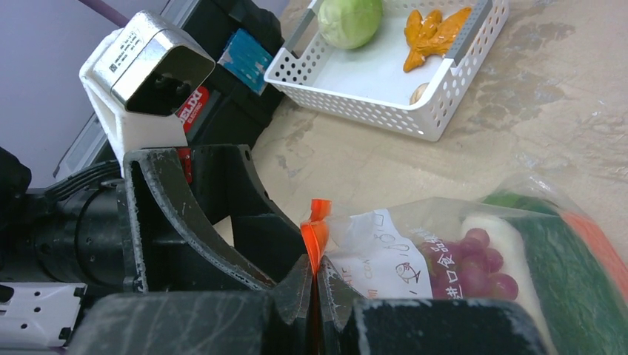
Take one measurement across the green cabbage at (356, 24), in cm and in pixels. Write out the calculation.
Physical size ≈ 9.0 cm
Endpoints: (318, 24), (379, 24)
Size in the image = 379 − 318 = 61 px
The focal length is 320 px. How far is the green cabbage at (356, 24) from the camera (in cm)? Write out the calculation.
Distance = focal length × physical size ÷ size in the image = 320 × 9.0 ÷ 61 = 47.2 cm
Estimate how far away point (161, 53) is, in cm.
13.9
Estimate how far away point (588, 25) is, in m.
0.34
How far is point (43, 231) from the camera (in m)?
0.17
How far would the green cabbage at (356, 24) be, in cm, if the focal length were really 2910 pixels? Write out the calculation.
Distance = focal length × physical size ÷ size in the image = 2910 × 9.0 ÷ 61 = 429.3 cm
